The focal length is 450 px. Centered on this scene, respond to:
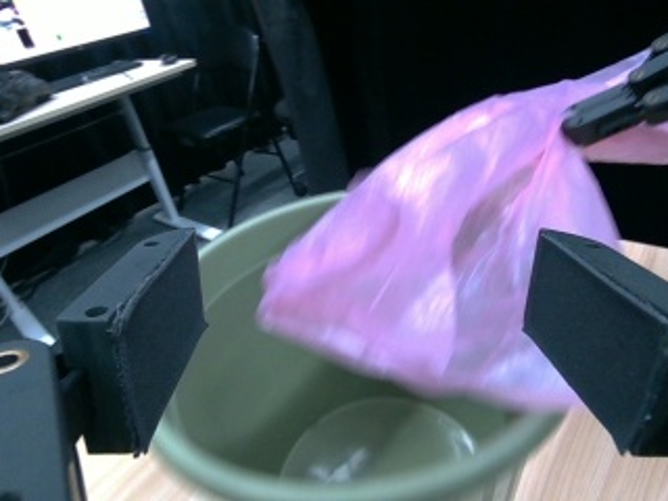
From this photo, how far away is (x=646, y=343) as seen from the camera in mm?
67

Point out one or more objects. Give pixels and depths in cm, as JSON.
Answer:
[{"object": "bucket", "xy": [241, 385], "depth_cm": 28.8}]

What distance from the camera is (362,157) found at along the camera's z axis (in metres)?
1.625

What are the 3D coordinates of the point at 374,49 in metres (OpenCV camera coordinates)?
(0.119, -0.589, 1.324)

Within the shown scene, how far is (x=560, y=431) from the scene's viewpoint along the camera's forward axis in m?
0.359

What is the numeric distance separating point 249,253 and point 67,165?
1.929m

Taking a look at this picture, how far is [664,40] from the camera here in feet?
0.903

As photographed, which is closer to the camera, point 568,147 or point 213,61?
point 568,147

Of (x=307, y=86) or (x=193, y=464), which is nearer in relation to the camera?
(x=193, y=464)

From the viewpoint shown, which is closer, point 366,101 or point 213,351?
point 213,351

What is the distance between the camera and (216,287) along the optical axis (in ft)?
0.951

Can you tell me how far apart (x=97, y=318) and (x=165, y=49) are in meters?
2.297

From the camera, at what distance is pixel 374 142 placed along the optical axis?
1.532 meters

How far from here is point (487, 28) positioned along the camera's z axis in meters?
1.020

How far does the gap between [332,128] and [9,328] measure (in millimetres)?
1396

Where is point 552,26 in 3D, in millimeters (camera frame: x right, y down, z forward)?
(441, -454, 915)

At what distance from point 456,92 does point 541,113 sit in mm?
969

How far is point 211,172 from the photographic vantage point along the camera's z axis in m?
2.413
